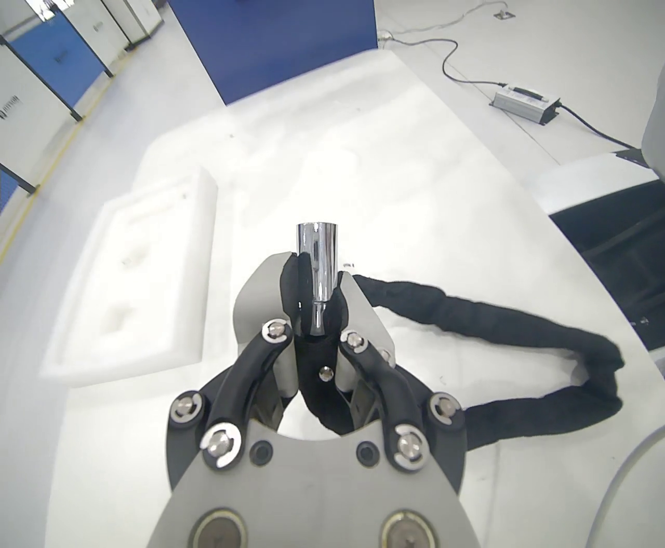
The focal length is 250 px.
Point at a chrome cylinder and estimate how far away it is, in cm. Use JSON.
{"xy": [317, 238], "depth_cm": 11.1}
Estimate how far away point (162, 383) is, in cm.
26.6
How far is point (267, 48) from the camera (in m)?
0.531
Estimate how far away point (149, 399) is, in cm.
26.0
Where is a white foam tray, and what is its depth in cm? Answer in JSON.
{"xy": [132, 309], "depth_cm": 29.1}
